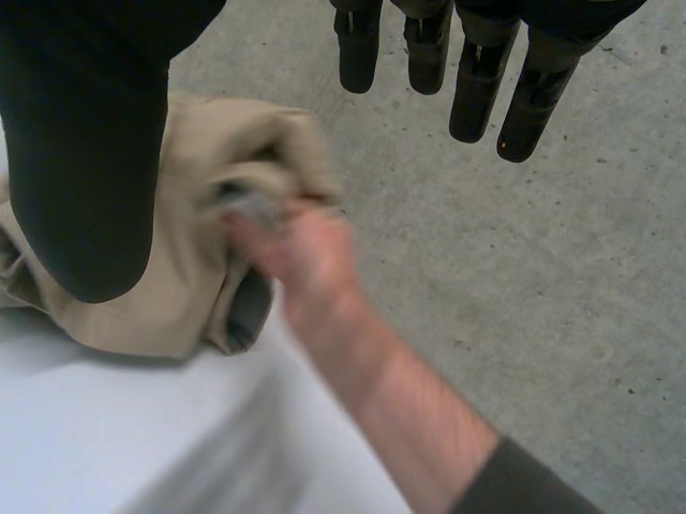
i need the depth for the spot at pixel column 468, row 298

around 0.665 m

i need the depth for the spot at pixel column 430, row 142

around 0.648 m

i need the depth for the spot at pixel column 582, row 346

around 0.627 m

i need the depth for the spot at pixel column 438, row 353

around 0.692 m

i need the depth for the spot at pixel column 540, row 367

around 0.649 m

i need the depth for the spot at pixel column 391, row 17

around 0.636 m

